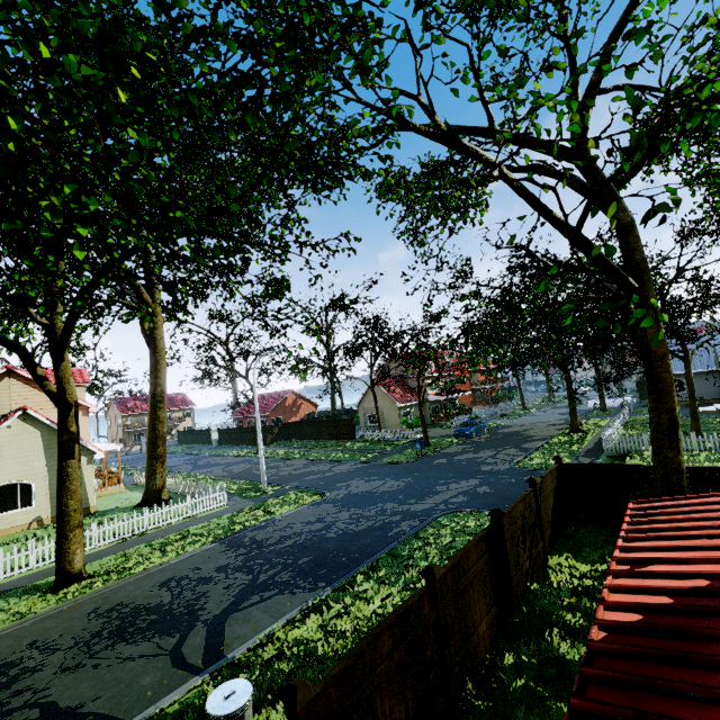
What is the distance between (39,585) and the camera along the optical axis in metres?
12.5

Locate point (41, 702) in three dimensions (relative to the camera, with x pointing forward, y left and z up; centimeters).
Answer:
(721, 639, -687)

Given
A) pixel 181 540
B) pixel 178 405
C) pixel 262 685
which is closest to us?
pixel 262 685

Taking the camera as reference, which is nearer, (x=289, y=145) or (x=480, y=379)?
(x=289, y=145)

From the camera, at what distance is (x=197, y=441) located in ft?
189

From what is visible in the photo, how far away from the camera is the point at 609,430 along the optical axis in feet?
77.6

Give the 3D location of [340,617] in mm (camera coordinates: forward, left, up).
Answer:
(8641, 473, -6170)

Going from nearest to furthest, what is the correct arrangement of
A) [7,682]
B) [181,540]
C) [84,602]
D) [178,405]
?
[7,682]
[84,602]
[181,540]
[178,405]

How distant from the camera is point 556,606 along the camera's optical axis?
303 inches

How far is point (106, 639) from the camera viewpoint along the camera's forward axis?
903cm

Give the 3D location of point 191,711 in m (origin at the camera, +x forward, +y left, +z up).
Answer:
(6.49, 3.03, -6.34)

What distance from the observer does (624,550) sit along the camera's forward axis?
316cm

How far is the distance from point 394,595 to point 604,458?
16.8 m

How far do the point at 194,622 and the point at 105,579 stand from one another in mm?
5594

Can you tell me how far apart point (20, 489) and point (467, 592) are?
24.0 meters

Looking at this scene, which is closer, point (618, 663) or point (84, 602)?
point (618, 663)

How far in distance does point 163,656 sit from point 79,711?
1.57 m

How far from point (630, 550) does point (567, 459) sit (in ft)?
67.7

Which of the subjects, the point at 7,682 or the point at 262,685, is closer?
the point at 262,685

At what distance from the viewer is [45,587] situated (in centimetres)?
1227

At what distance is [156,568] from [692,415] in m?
28.3

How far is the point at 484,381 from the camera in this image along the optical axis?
61.5 m

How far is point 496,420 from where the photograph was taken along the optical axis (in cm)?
4312
